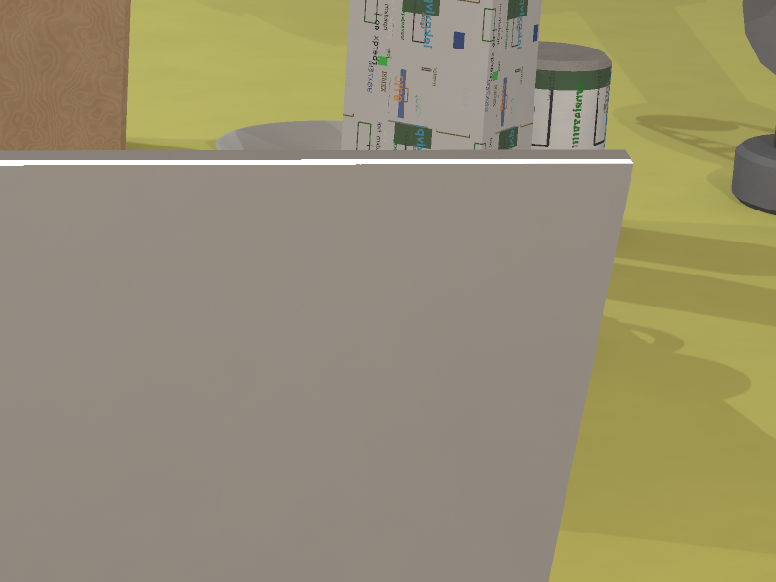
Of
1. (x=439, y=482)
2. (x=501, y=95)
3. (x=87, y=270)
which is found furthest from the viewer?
(x=501, y=95)

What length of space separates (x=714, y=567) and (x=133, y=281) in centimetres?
35.0

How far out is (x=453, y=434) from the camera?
33.24 inches

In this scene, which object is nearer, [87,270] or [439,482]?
[87,270]

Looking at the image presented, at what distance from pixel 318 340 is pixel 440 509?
0.276 feet

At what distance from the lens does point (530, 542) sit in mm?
877

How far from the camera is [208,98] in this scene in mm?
1899

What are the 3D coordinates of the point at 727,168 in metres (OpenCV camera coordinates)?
(0.233, -0.084, 1.775)

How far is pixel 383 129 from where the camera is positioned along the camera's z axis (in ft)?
4.805

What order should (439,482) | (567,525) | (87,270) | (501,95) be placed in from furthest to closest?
(501,95), (567,525), (439,482), (87,270)

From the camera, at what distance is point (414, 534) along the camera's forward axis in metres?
0.862

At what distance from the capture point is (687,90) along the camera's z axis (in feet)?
6.711

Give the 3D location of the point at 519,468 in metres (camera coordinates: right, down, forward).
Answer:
(0.044, 0.059, 0.859)

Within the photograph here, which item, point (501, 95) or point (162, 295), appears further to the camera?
point (501, 95)

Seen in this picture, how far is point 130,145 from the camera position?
1731 mm

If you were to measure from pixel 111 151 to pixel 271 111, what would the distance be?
43.59 inches

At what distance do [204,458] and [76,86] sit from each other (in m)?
0.379

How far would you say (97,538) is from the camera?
83.0 cm

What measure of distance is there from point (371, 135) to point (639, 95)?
0.585 m

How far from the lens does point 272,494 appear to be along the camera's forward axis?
2.751 ft

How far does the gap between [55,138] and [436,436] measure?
38.3 centimetres

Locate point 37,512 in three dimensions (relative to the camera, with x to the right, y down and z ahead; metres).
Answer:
(-0.111, 0.070, 0.819)

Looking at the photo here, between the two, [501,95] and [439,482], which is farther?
[501,95]
